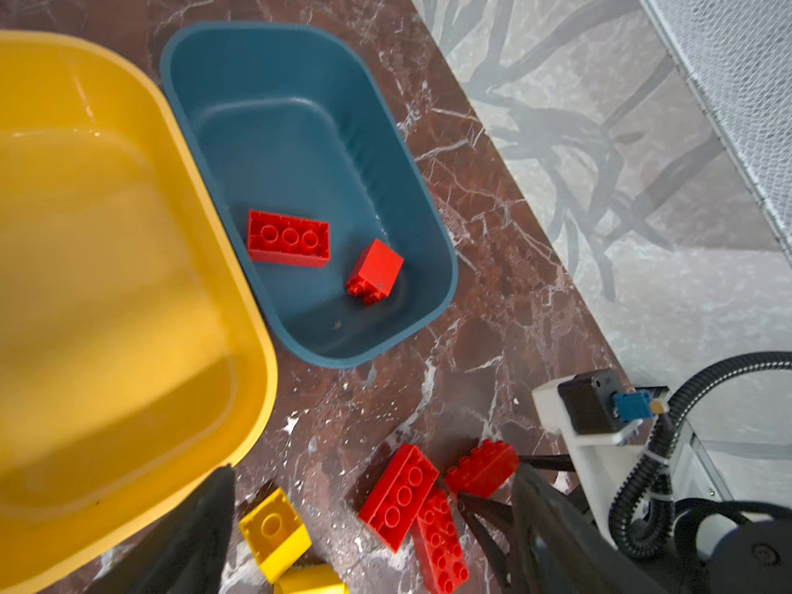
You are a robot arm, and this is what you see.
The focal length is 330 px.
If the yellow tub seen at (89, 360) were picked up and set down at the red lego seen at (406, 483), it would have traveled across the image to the right.
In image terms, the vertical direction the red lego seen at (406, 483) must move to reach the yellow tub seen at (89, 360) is up.
